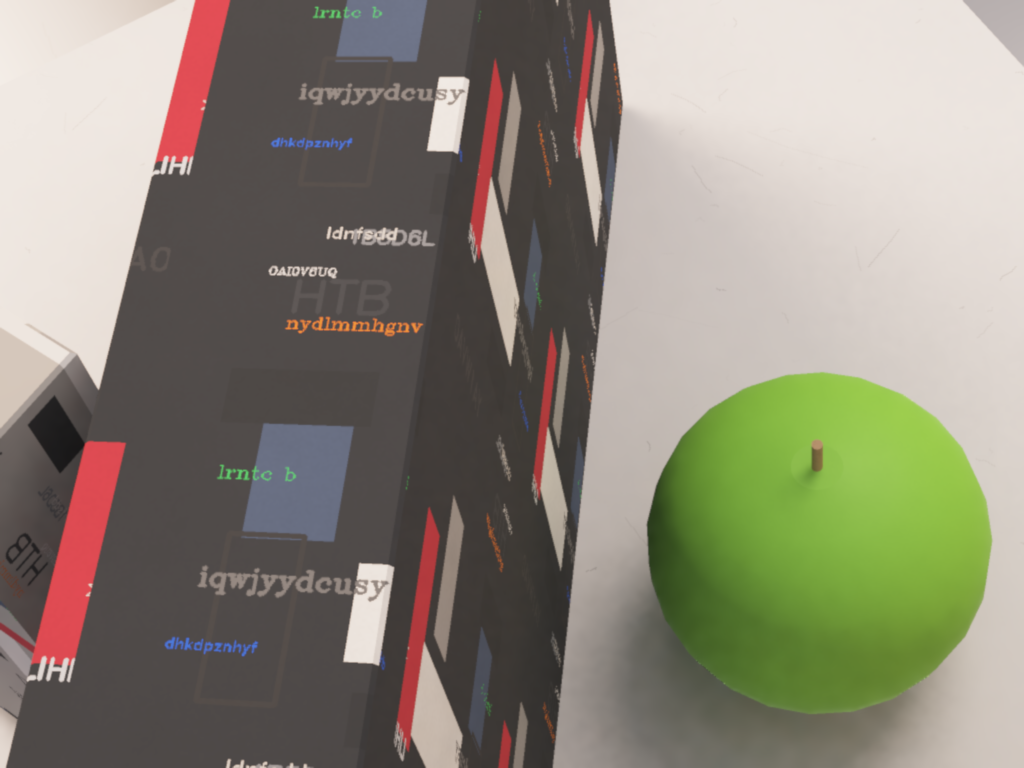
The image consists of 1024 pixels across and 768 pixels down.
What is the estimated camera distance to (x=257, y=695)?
0.310m

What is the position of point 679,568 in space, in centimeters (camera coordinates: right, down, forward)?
(3.8, 4.2, 46.2)

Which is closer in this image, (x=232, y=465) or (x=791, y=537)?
(x=232, y=465)

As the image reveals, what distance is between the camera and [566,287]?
498mm

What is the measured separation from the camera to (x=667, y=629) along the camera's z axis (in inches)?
20.30

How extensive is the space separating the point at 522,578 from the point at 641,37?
0.752ft

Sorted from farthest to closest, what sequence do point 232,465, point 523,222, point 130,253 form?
1. point 130,253
2. point 523,222
3. point 232,465

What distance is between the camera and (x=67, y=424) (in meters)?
0.361

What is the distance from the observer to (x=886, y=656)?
45.1cm

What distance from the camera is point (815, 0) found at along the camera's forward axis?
24.21 inches

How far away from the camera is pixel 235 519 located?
0.326 m

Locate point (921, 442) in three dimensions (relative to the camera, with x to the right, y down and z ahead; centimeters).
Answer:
(9.2, 1.3, 45.8)

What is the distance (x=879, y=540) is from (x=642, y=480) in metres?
0.105

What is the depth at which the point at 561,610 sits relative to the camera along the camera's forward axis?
0.506 metres

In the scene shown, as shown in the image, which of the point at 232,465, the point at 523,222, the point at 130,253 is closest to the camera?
the point at 232,465

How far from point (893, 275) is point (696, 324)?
0.056m

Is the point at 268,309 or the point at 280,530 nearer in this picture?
the point at 280,530

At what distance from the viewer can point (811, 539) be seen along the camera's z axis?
1.458 ft

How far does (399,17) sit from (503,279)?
2.37 inches

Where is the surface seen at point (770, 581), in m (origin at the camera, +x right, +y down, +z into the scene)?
(0.057, 0.043, 0.446)

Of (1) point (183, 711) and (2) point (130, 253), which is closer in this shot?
(1) point (183, 711)

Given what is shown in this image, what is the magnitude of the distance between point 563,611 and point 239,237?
0.610 feet

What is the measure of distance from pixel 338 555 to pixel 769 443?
0.161 m
